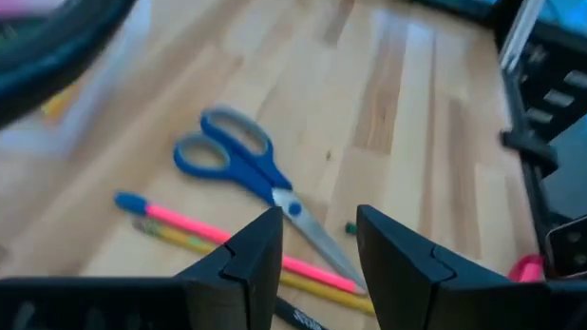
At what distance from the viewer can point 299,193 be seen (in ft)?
0.827

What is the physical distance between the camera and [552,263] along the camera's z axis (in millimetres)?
242

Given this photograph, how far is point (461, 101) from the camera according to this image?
380 mm

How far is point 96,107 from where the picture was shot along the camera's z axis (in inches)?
10.27

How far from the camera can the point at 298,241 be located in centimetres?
22.7

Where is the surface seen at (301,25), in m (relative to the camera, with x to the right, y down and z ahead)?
(0.011, -0.186, 0.411)

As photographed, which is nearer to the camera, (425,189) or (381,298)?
(381,298)

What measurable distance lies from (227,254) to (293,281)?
5.87 inches

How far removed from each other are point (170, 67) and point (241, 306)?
0.308 meters

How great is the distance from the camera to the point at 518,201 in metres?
0.297

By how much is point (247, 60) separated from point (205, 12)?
0.102 m

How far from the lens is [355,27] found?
0.437 m

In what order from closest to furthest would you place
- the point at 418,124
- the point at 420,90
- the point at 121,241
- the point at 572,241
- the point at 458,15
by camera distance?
the point at 121,241 < the point at 572,241 < the point at 418,124 < the point at 420,90 < the point at 458,15

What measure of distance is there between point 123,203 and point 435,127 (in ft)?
1.018

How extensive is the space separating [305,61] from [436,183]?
19.9 centimetres

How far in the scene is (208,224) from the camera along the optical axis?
221mm

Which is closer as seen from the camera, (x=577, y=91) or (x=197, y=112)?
(x=197, y=112)

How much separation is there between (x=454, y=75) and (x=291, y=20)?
0.233m

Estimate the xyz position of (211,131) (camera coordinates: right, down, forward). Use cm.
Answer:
(-6.9, -2.8, 25.9)

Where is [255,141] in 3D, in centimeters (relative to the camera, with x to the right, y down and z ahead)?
(-3.4, -2.1, 27.3)

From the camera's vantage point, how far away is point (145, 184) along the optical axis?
230 mm

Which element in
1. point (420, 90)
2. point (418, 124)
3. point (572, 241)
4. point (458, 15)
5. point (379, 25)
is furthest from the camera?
point (458, 15)

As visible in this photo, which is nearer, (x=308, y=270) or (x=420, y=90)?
(x=308, y=270)
